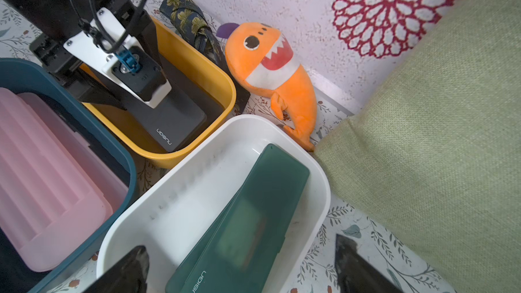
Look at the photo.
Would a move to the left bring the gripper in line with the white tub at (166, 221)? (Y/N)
Y

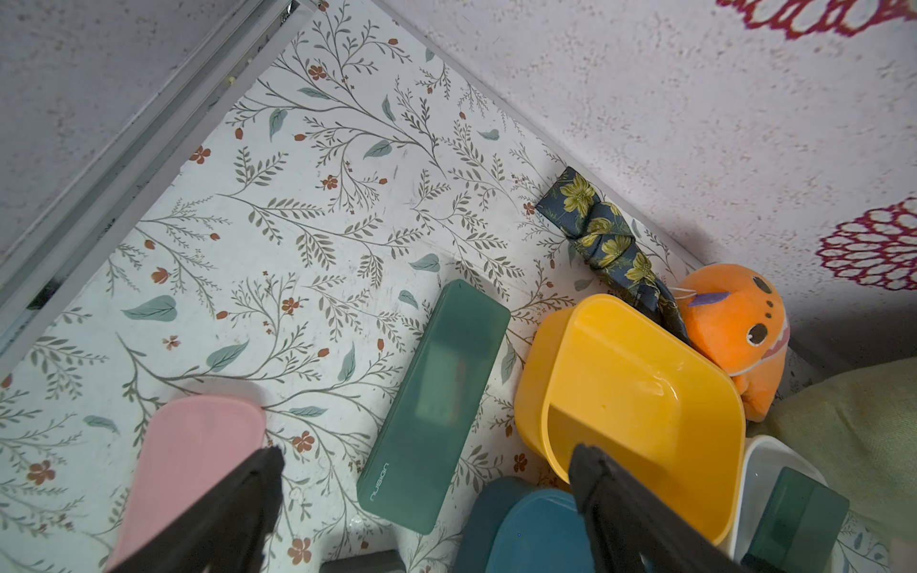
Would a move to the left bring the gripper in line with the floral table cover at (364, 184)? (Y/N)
Y

